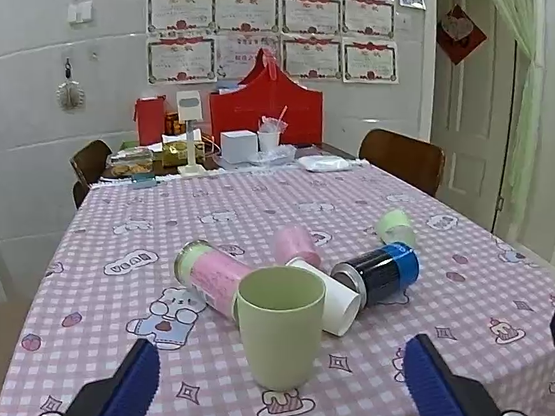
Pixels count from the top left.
**Question:** If a person carried the pale green cup near (x=288, y=329) to the pink cup near (x=292, y=243), would they be moving it farther from the camera or closer to the camera?
(A) farther
(B) closer
**Answer:** (A) farther

**Question:** If the pink cup near (x=292, y=243) were slid to the white cup near (x=341, y=306), which way would it move in the image, down or up?
(A) up
(B) down
**Answer:** (B) down

**Question:** Is the 2 inches opening of the gripper wide enough for the pale green cup near (x=288, y=329)?
(A) Yes
(B) No
**Answer:** (B) No

**Question:** Determine whether the pale green cup near (x=288, y=329) is down or up from the pink cup near (x=292, y=243) in the image.
(A) down
(B) up
**Answer:** (A) down

